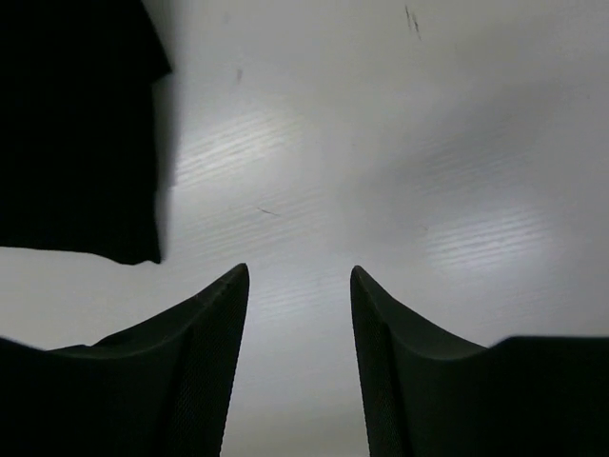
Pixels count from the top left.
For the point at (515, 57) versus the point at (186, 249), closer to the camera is the point at (515, 57).
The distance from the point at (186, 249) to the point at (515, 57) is 272 mm.
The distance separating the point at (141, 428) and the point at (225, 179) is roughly 231 mm.
